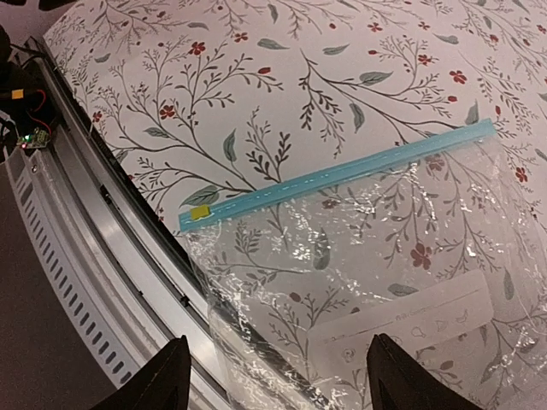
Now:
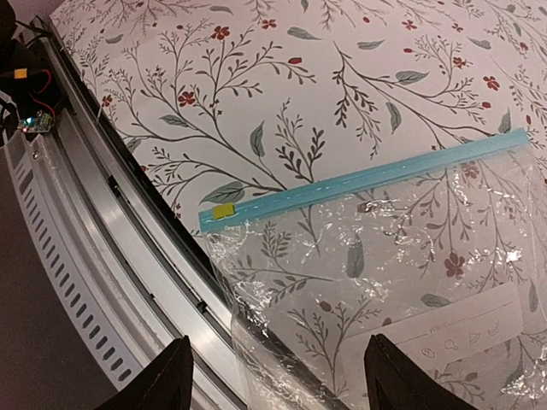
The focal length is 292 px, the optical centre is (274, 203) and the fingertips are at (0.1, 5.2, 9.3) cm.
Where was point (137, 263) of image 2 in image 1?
[127, 263]
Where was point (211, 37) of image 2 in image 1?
[189, 53]
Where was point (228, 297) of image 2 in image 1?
[205, 290]
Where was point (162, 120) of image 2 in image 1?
[146, 133]
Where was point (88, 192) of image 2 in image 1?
[82, 200]
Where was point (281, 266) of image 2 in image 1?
[253, 261]
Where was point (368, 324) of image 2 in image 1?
[337, 313]
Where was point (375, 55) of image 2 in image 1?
[340, 60]
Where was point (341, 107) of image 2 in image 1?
[306, 111]
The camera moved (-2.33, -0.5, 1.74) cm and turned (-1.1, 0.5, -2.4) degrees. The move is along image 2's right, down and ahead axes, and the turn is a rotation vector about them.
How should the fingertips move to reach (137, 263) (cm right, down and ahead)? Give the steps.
Same point in image 1: (127, 263)
Lens distortion: too large to triangulate
Depth ~ 20.2 cm
Right of the camera ~ -10.5 cm
Down from the camera ~ 4.6 cm
Offset = (right, down, depth) - fingertips = (-10.5, 4.6, 20.2) - (0.1, 5.2, 9.3) = (-10.6, -0.6, 10.9) cm
Is that point where the fingertips would close? no
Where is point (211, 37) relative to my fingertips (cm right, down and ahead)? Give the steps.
Same point in image 1: (189, 53)
Lens distortion: too large to triangulate
Depth ~ 24.0 cm
Right of the camera ~ -5.9 cm
Down from the camera ~ -15.7 cm
Offset = (right, down, depth) - fingertips = (-5.9, -15.7, 24.0) - (0.1, 5.2, 9.3) = (-6.0, -20.9, 14.7) cm
Is that point where the fingertips would close? no
